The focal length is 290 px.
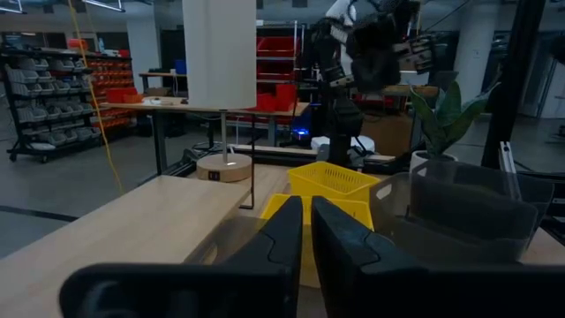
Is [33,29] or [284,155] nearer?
[284,155]

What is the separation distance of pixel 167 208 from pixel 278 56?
3256 mm

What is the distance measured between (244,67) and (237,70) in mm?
22

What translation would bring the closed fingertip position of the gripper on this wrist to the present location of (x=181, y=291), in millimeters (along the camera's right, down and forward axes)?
(-22, -4, -76)

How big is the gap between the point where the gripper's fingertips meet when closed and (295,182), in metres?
0.473

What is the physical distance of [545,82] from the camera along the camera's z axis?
4070 mm

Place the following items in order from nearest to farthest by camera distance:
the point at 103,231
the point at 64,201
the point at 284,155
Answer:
the point at 103,231 → the point at 284,155 → the point at 64,201

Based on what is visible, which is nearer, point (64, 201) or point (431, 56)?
point (431, 56)

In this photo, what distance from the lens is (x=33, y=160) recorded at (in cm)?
305.2

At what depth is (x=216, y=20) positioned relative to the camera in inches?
22.24

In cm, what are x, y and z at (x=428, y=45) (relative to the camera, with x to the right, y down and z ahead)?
(22.8, -18.4, 44.9)

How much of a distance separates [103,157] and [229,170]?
3127 mm

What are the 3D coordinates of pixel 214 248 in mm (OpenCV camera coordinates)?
(-104, 127, 418)

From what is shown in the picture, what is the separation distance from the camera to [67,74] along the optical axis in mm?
3404

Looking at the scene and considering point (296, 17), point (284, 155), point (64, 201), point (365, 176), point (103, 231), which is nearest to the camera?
point (103, 231)

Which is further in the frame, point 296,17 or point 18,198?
point 296,17

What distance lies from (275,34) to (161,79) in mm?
1536

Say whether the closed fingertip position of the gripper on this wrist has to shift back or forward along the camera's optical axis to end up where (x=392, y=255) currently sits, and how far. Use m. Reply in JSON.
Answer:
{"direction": "back", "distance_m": 0.047}

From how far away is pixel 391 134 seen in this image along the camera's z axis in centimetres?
246.8

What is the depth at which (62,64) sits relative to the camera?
3318 mm

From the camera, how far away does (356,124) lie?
0.736m

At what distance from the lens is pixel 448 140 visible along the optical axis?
1.987 feet

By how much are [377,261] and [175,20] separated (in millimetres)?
4794

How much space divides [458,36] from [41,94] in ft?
17.270

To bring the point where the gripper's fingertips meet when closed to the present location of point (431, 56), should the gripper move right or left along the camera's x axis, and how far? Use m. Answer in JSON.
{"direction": "right", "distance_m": 0.224}

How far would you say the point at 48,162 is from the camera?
9.755 ft

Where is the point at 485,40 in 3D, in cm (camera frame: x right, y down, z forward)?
(268.9, -163.2, 379.7)
